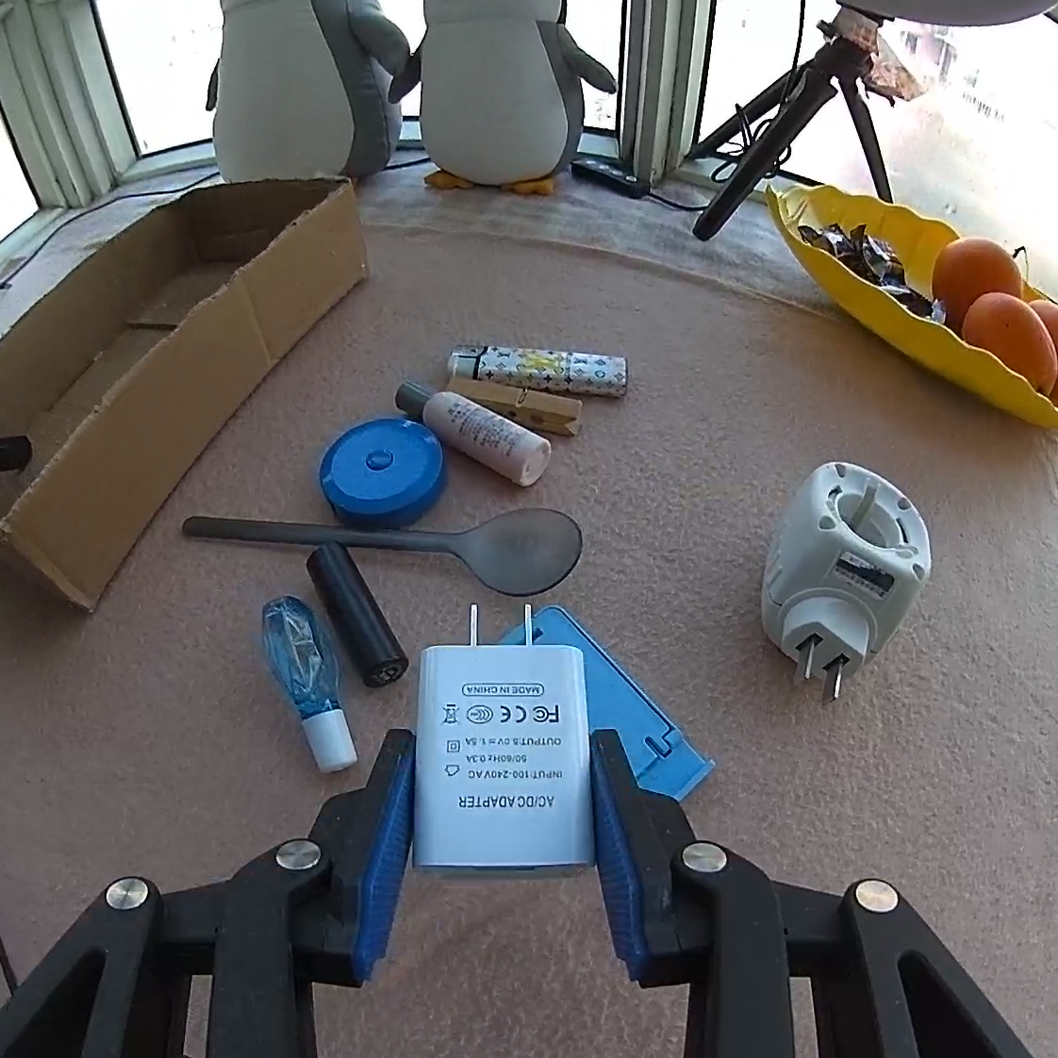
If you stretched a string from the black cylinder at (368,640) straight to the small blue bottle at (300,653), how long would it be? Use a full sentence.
The vector from the black cylinder at (368,640) to the small blue bottle at (300,653) has a length of 0.023 meters.
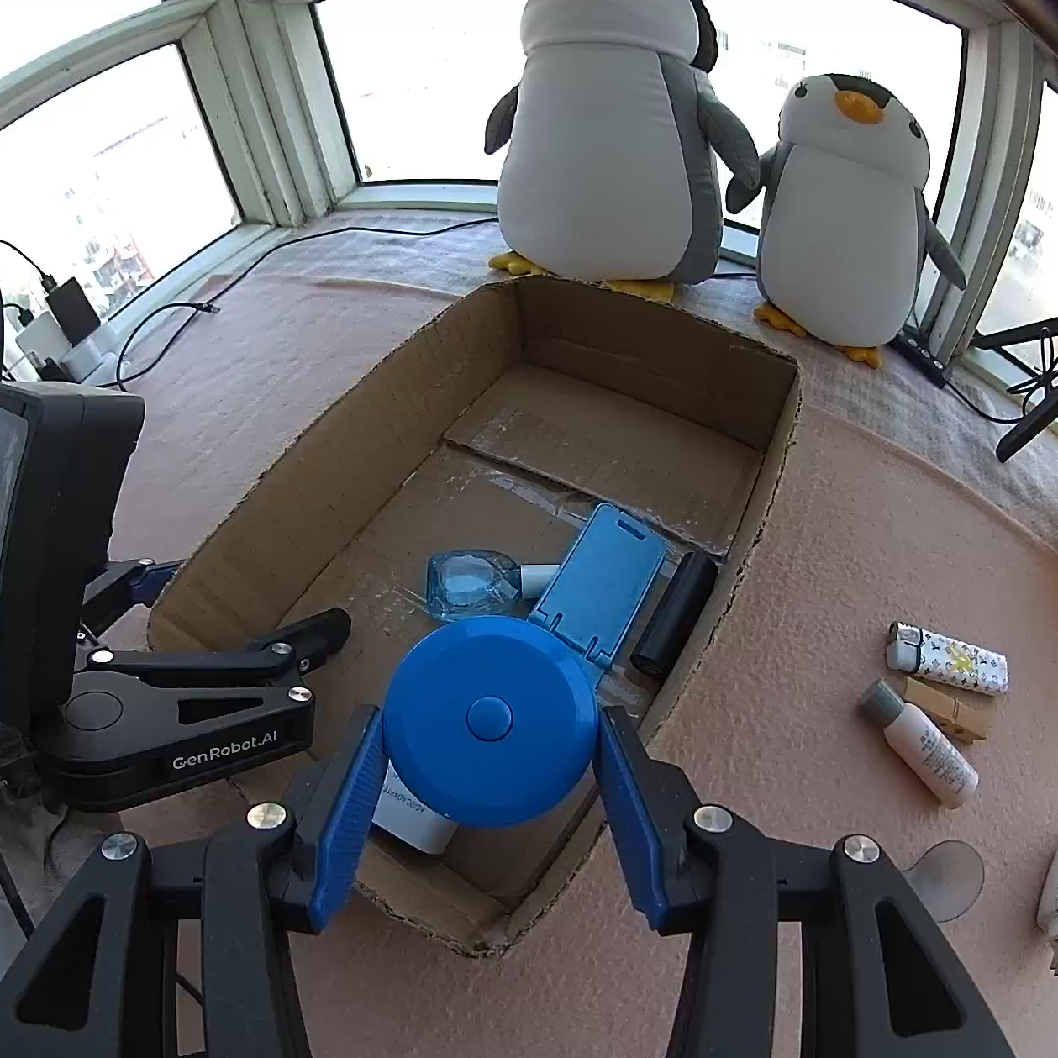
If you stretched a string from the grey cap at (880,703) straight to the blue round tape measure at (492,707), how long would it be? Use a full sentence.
The vector from the grey cap at (880,703) to the blue round tape measure at (492,707) has a length of 0.165 meters.
